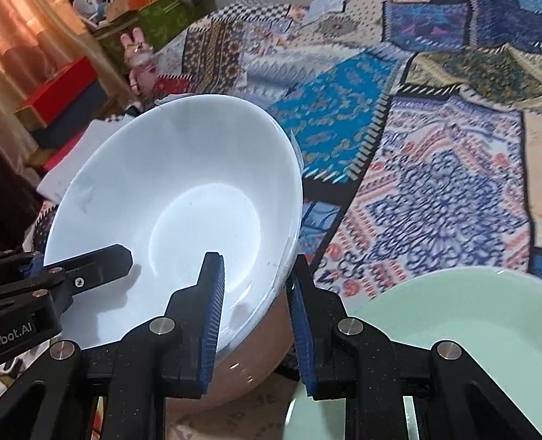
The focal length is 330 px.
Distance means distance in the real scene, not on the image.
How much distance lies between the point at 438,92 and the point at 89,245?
15.28 inches

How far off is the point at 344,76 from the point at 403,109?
117 mm

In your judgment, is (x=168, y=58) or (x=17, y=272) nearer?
(x=17, y=272)

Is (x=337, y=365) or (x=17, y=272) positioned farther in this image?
(x=17, y=272)

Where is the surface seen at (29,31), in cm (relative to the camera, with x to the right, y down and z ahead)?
(-119.1, -90.5, 108.5)

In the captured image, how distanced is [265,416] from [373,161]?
25.0 centimetres

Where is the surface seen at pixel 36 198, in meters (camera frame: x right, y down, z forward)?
(-1.171, -0.079, 1.340)

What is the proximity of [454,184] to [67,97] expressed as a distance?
1014 mm

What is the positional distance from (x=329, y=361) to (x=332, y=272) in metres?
0.178

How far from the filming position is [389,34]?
0.545 metres

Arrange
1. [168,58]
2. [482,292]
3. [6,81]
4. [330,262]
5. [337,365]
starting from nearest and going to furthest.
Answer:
1. [337,365]
2. [482,292]
3. [330,262]
4. [168,58]
5. [6,81]

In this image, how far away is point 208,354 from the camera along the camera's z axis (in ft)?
0.255

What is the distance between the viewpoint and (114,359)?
0.067 m

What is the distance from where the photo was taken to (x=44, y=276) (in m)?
0.122

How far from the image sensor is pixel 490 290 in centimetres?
16.5

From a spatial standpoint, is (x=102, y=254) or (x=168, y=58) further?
(x=168, y=58)

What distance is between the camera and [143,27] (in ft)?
3.925

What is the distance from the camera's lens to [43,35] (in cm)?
115.2

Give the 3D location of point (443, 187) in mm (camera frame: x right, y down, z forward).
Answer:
(144, -24, 246)

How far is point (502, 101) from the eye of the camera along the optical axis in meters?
0.313

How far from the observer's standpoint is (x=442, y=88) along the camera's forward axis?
33.8 cm

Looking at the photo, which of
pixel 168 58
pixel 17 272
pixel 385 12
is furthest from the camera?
pixel 168 58
